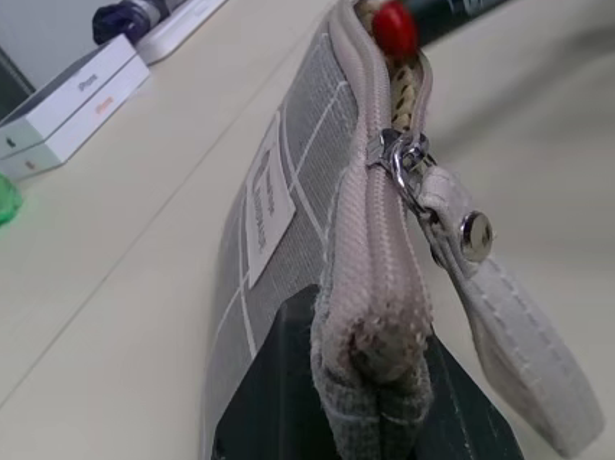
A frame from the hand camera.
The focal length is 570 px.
Does this frame include the grid pouch? Reply YES or NO. YES.
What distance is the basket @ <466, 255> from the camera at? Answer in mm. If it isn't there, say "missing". missing
Please report the distance between the lens and the spot at pixel <111, 283>. Answer in mm. 296
Work out how far the spot at pixel <91, 279> is from the camera's viewpoint. Answer in mm. 312
How far away does the white label sit from the point where this was shot? Answer in mm. If it isn't there, say "missing". 157
